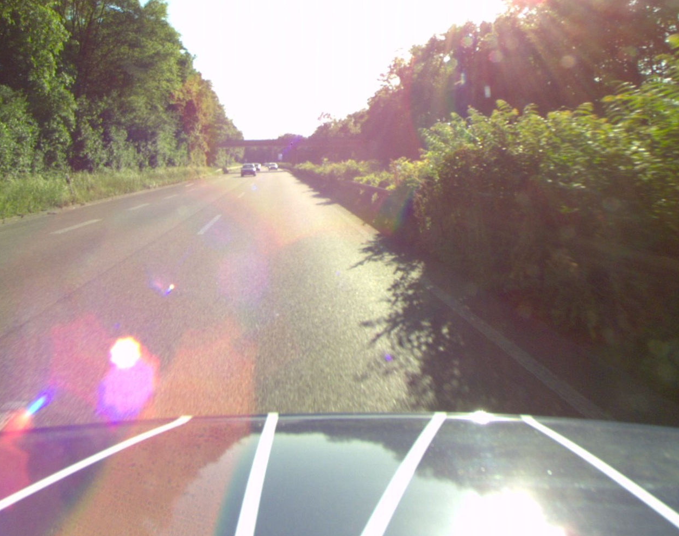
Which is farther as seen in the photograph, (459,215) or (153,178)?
(153,178)

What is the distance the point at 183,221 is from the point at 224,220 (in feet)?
4.29

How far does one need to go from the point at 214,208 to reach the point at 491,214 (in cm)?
1337

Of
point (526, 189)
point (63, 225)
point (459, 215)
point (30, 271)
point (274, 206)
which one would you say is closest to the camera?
point (526, 189)

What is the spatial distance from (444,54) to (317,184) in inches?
982

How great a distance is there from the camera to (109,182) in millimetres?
24990

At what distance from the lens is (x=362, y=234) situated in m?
11.3

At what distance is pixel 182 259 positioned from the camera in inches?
339

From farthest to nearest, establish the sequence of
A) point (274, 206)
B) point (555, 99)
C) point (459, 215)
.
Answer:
point (555, 99)
point (274, 206)
point (459, 215)

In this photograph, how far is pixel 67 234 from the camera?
39.0 ft

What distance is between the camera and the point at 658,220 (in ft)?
13.9

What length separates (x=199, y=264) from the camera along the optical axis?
8.23 m

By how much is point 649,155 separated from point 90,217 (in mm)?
15583

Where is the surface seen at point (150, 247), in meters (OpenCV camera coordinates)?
(-3.89, -0.39, 9.78)

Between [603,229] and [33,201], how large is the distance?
57.6 ft

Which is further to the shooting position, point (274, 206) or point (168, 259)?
point (274, 206)

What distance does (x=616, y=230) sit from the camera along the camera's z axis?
415cm

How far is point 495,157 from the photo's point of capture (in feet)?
19.0

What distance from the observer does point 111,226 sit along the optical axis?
43.4 ft

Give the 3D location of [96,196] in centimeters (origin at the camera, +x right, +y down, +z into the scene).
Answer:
(-1142, -321, 2162)

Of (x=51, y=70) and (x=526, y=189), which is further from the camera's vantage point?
(x=51, y=70)

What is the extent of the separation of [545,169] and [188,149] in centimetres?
5979

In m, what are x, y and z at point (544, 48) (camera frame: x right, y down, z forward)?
(14.41, -15.62, 35.02)
